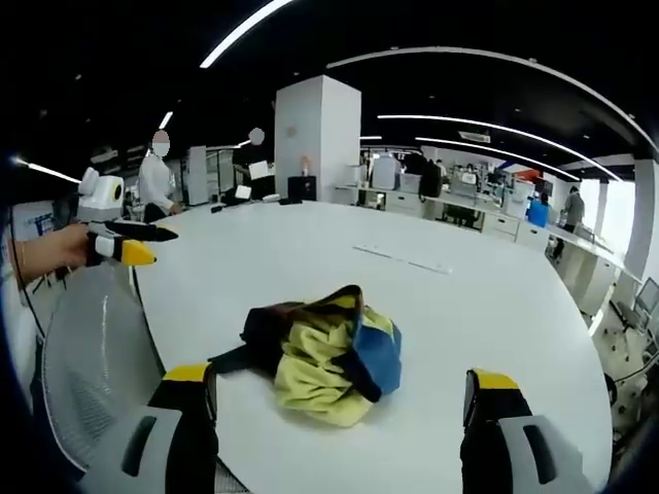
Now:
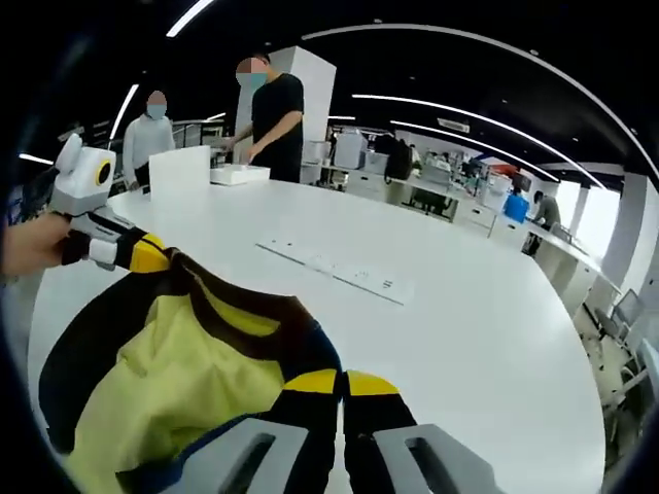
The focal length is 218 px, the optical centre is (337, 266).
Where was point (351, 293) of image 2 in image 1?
[421, 270]
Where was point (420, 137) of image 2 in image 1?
[445, 151]
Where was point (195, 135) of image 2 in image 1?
[226, 159]
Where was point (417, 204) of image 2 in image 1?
[449, 218]
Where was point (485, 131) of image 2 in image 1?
[505, 139]
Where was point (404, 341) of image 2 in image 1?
[452, 288]
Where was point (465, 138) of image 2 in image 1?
[487, 148]
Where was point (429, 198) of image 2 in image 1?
[460, 212]
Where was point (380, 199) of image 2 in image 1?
[417, 215]
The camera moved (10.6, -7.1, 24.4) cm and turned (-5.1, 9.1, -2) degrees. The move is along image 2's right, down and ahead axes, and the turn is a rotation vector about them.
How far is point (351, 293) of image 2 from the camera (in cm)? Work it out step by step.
Same point in image 1: (421, 270)
Lens distortion: small
With the camera's turn undone = (421, 270) rotated by (5.1, -9.1, 2) degrees = (383, 253)
Parallax in y = 253 - 293 = -40 px
Pixels from centre = 253 - 266 = -13 px
Depth = (focal length * move down - pixels from centre * move ahead) / parallax = (218 * (-7.1) - (-13) * 24.4) / (-40) = (-1547.8 - (-317.2)) / (-40) = -1230.6 / (-40) = 30.8 cm
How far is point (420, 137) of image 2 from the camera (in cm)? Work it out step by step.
Same point in image 1: (445, 151)
Lens distortion: too large to triangulate
Depth: about 491.8 cm
